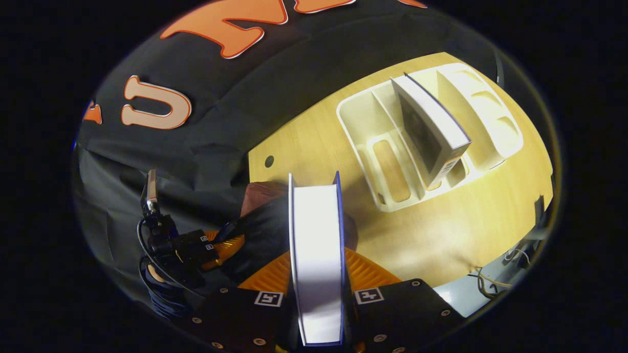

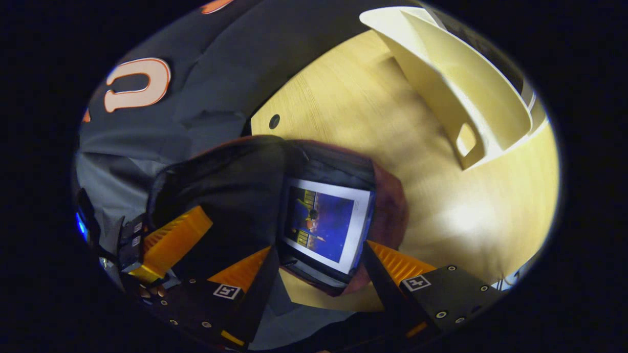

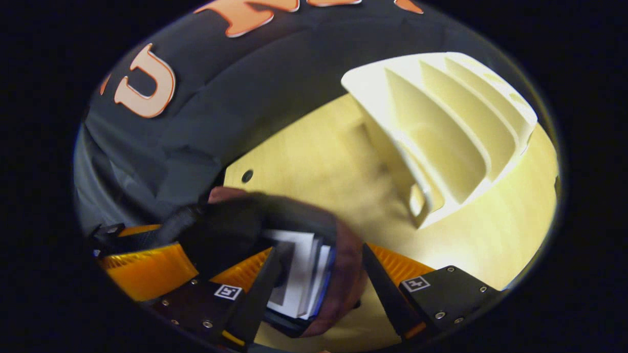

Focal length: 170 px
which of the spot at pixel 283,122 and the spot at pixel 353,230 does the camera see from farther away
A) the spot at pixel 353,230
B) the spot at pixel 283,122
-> B
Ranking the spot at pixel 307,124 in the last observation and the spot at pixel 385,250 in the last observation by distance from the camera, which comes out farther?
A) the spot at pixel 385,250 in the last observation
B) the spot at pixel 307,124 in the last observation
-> B
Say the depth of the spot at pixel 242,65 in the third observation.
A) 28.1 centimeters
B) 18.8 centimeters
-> A
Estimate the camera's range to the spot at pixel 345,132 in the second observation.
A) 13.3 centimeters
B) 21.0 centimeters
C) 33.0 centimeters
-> C
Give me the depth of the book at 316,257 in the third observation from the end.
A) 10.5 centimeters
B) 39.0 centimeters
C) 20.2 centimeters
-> A
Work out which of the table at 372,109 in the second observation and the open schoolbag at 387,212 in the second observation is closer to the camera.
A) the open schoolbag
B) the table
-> A
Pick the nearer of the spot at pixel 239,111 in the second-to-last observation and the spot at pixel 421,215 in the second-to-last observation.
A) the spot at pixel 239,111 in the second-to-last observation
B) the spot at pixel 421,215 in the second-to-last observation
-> B
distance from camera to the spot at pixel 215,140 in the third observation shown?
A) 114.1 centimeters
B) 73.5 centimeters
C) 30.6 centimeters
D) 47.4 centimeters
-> D
